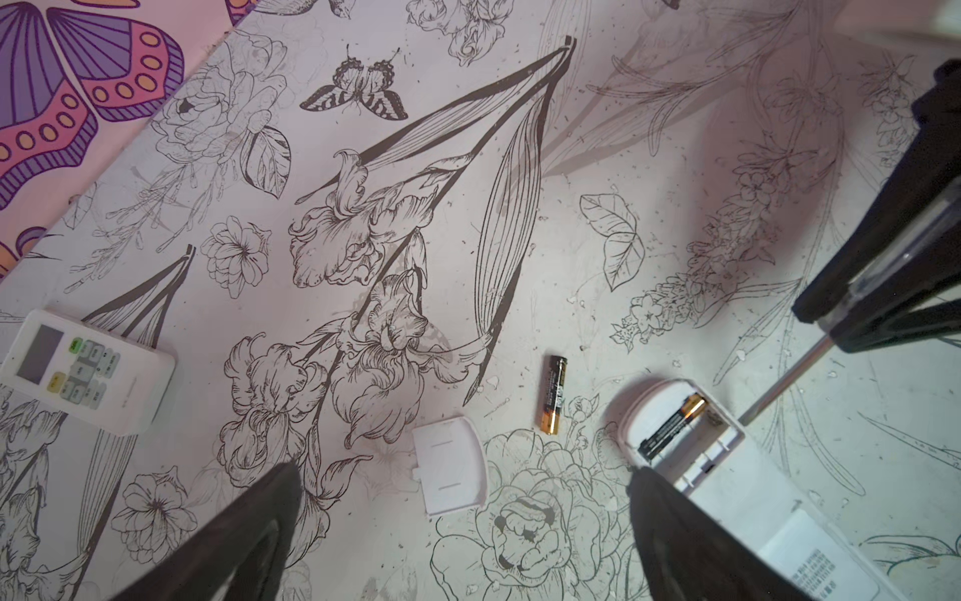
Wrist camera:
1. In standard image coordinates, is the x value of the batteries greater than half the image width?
yes
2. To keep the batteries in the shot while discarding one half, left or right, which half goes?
left
